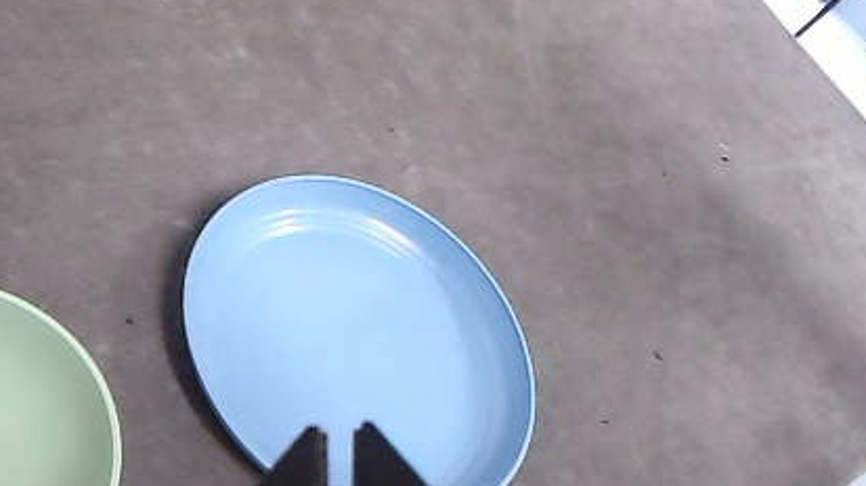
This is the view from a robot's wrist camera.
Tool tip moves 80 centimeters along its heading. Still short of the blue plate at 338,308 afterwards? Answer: no
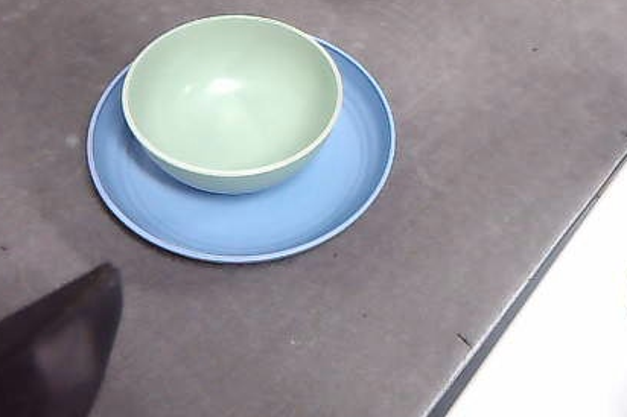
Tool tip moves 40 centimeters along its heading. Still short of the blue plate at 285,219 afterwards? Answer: no
